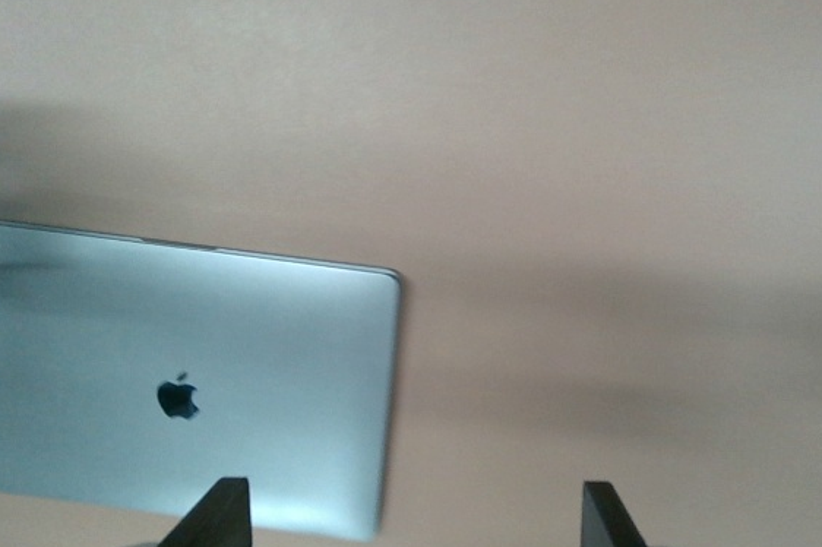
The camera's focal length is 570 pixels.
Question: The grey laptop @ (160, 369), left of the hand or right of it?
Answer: Left

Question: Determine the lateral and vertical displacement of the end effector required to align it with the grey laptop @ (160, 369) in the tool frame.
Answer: 20.0 centimetres to the left, 2.6 centimetres down

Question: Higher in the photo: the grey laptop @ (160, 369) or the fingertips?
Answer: The grey laptop @ (160, 369)

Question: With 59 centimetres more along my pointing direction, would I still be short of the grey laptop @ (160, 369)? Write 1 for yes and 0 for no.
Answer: 0

